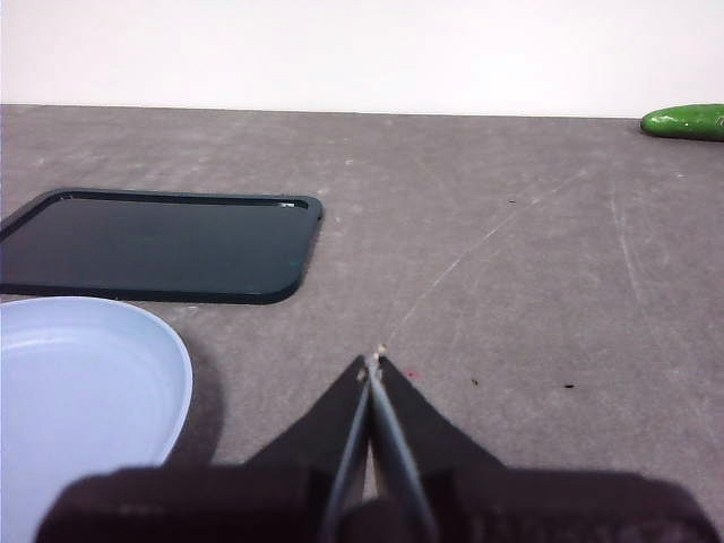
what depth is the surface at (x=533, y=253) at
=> Maybe 417 mm.
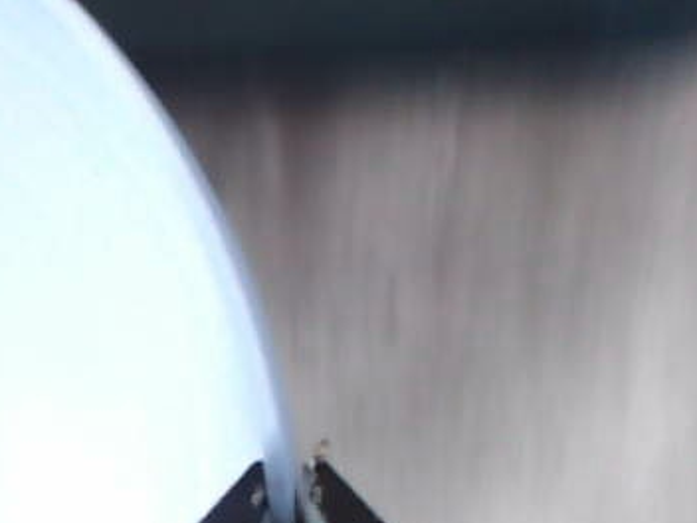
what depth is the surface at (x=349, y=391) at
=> Maybe 241 mm.
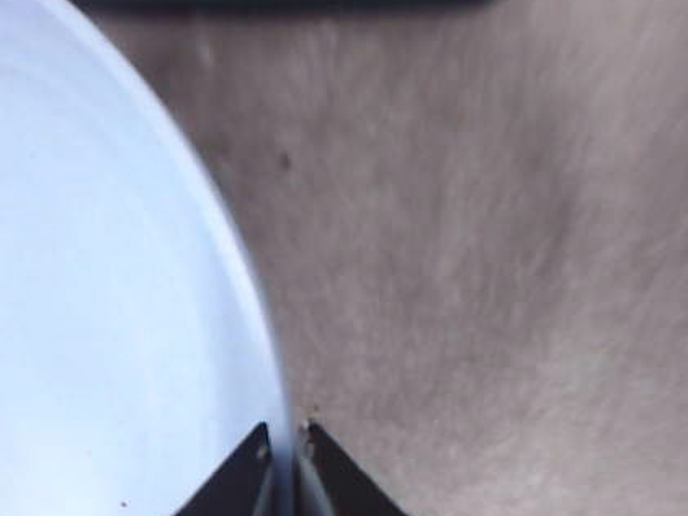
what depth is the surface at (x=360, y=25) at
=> Maybe 277 mm.
